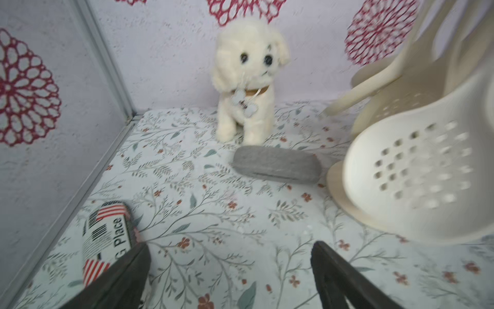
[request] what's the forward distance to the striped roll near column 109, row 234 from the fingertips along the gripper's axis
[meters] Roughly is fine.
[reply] Roughly 0.09 m ahead of the tips.
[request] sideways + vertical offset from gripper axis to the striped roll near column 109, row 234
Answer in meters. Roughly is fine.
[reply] You'd move 0.16 m to the left and 0.10 m down.
